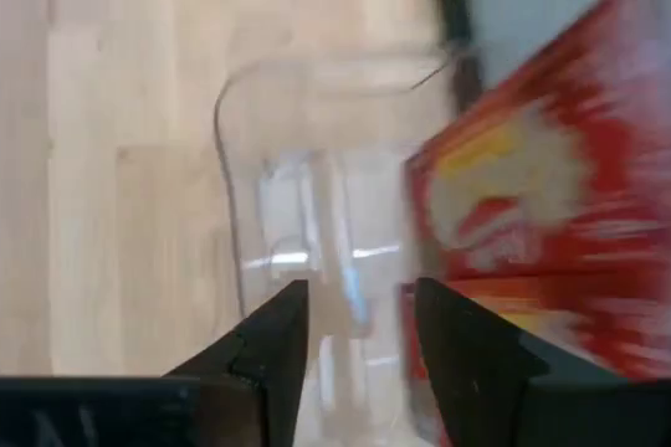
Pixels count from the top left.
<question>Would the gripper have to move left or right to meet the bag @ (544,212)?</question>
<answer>Right</answer>
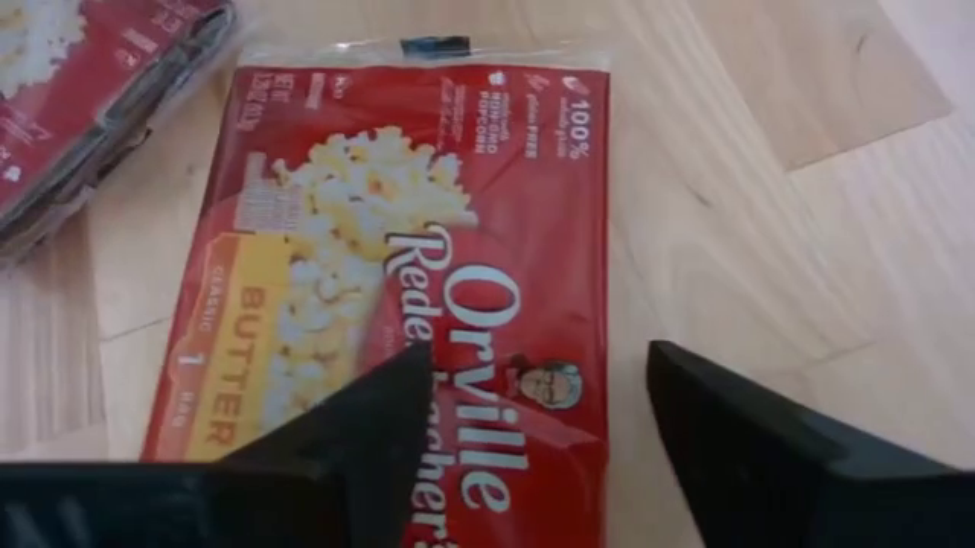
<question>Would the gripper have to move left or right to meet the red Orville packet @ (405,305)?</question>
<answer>Left</answer>
